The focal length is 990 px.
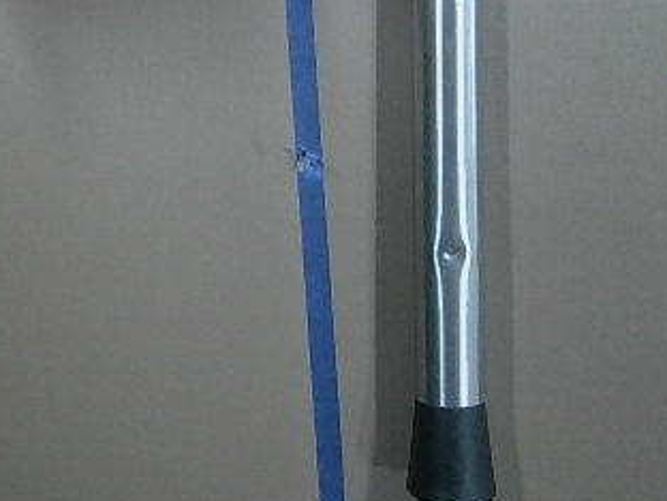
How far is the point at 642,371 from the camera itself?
0.394 metres

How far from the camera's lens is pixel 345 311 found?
38.3 cm

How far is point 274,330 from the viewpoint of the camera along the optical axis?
382mm

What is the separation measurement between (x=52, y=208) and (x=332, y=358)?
0.395 feet

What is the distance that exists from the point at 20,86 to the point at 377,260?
0.150m

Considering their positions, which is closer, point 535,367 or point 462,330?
point 462,330

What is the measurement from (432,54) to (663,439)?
17.0cm

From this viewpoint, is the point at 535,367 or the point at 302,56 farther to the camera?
the point at 535,367

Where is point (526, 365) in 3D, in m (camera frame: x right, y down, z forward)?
(0.072, 0.042, 0.391)

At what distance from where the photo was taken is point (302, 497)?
392mm

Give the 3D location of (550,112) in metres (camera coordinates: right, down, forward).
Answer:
(0.080, -0.051, 0.377)

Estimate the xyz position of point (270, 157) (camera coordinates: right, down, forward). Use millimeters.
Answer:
(-24, -35, 372)

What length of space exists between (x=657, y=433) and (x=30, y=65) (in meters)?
0.273

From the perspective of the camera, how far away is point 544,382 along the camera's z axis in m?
0.392

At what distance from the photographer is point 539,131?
0.378m

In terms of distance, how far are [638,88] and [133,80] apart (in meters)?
0.186

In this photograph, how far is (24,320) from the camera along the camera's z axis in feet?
1.227

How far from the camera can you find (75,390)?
379mm

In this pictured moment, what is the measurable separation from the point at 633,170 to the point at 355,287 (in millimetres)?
111

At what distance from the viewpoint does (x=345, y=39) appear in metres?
0.367
